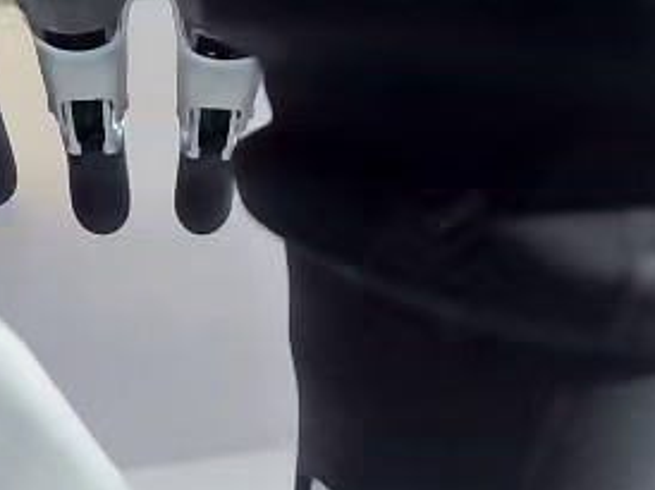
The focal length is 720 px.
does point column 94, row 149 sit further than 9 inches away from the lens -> No
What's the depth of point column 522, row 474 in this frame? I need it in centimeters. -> 7.4 centimeters
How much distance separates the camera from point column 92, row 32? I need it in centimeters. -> 11.1 centimeters
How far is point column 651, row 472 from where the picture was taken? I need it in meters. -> 0.076 meters
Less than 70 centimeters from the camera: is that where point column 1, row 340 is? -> No
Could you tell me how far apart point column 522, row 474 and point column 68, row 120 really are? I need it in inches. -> 5.1 inches
